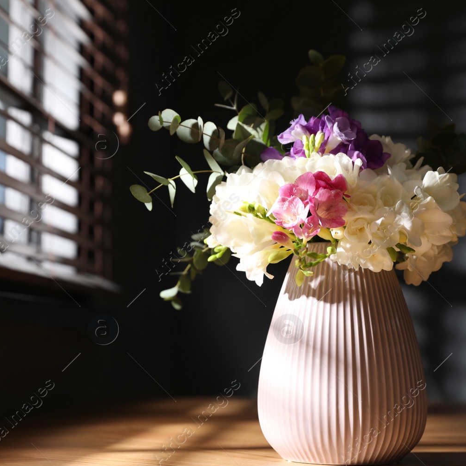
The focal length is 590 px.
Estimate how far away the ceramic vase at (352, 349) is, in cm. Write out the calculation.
Edges: (328, 258), (328, 464)
Actual size ≈ 25.8 cm
Size in pixels = 464 - 258 = 206 px
Distance from the camera = focal length · actual size / size in pixels = 590 · 25.8 / 206 = 73.9 cm
